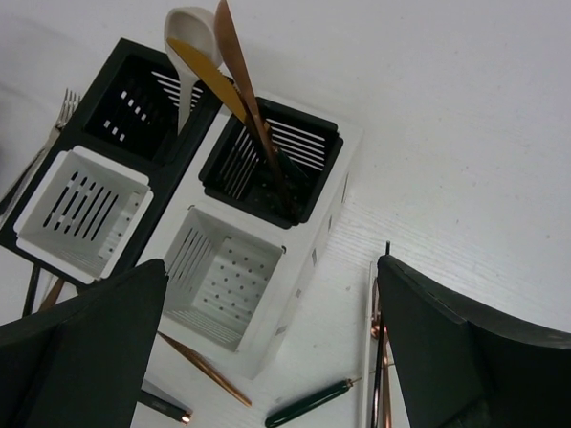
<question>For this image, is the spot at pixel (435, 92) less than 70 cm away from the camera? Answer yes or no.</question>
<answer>yes</answer>
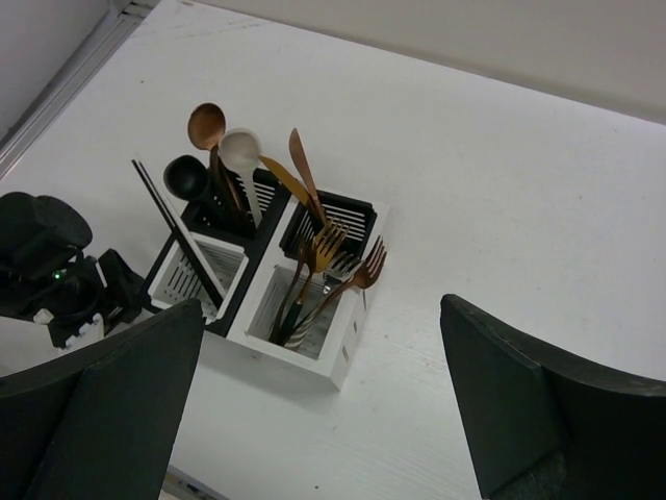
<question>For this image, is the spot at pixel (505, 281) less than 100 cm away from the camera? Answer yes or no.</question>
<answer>yes</answer>
